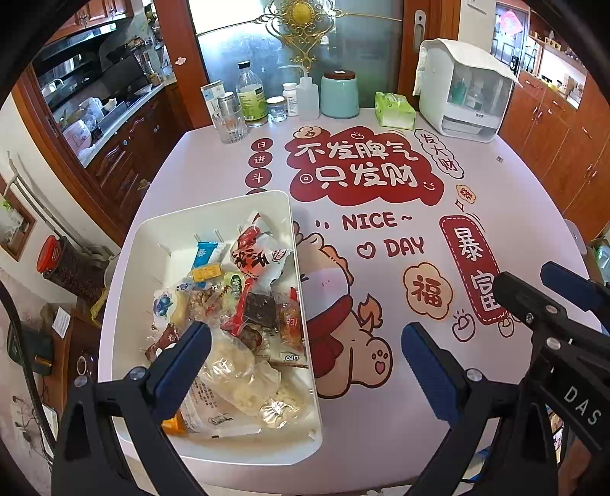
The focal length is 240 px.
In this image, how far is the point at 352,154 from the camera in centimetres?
46.8

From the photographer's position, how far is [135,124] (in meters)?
1.103

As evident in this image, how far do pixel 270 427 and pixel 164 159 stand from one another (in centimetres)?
197.1

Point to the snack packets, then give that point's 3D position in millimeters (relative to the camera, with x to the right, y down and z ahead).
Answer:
(244, 305), at (-64, 51, 245)

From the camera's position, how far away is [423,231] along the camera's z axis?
0.353 metres

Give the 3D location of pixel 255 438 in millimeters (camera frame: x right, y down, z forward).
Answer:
(-56, 211, 212)

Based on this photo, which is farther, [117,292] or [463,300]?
[117,292]

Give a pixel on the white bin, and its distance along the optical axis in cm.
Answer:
(214, 208), 30.5 cm

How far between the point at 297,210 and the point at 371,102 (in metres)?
0.537

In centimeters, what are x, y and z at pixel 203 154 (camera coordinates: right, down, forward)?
(-25.8, -27.1, 52.6)

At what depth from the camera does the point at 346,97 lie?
1.661ft

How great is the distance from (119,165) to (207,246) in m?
1.305

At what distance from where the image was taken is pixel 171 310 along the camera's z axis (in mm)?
268

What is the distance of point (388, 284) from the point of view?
312 mm

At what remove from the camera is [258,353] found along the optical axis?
24.3cm

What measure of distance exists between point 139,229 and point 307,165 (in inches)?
13.42

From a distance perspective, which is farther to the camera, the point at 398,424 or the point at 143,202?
the point at 143,202

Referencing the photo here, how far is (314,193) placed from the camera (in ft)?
1.350

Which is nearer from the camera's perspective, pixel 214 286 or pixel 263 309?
pixel 263 309
